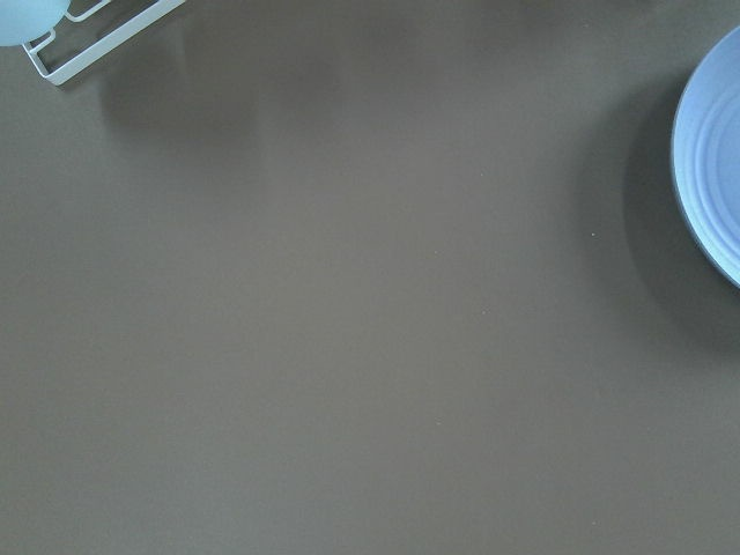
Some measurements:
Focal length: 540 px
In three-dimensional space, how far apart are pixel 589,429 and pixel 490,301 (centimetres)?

11.1

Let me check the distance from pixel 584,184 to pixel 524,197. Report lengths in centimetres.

4.4

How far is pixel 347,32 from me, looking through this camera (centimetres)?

40.1

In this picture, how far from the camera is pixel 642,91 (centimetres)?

38.9

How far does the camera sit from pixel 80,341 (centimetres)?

39.4

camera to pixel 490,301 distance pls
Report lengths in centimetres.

38.2

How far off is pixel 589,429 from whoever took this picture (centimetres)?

37.3

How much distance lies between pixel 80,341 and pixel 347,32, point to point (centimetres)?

30.2

